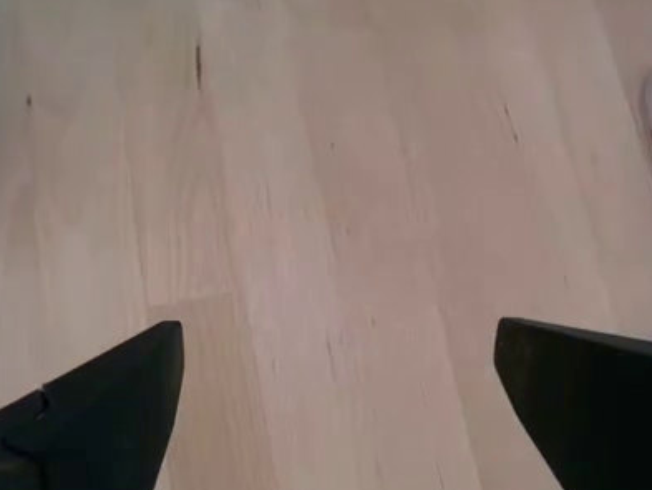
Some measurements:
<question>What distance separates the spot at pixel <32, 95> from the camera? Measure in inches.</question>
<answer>10.5 inches</answer>
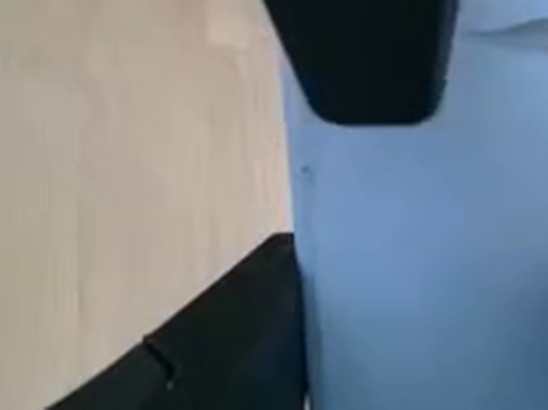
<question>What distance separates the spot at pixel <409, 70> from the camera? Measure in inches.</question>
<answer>3.0 inches</answer>
